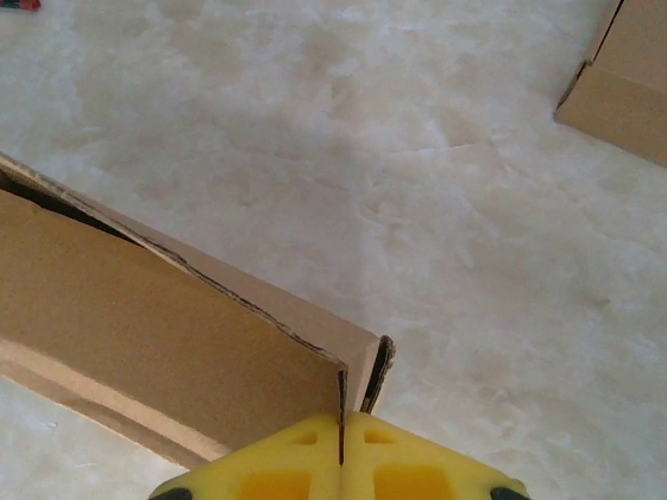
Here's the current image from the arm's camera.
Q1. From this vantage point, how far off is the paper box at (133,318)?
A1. About 13.2 cm.

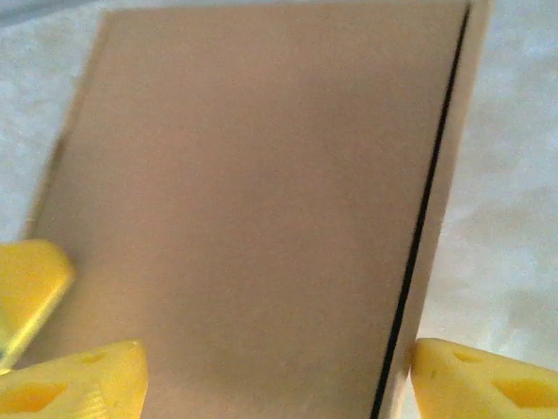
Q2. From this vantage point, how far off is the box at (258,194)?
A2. About 11.6 cm.

